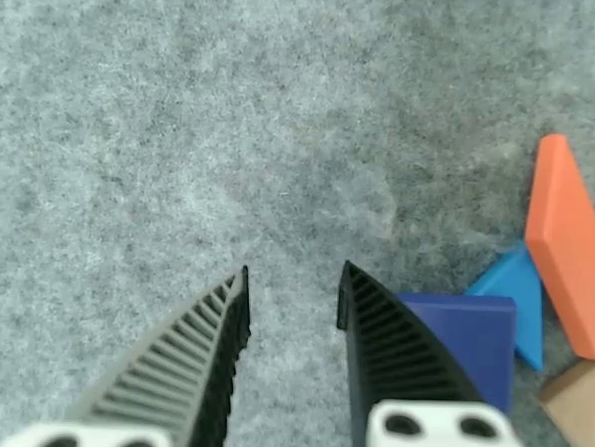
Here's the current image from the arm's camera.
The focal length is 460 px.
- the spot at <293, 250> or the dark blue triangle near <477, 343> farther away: the spot at <293, 250>
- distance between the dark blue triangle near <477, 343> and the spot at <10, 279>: 15 centimetres
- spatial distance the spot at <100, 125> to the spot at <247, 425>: 11 centimetres
